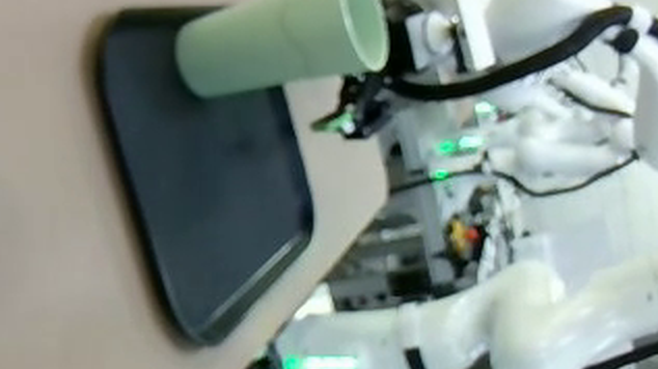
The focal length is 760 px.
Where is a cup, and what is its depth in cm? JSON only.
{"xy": [320, 27], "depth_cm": 55.2}
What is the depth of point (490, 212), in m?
2.519
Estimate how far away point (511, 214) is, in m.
2.524
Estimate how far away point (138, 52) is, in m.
0.565
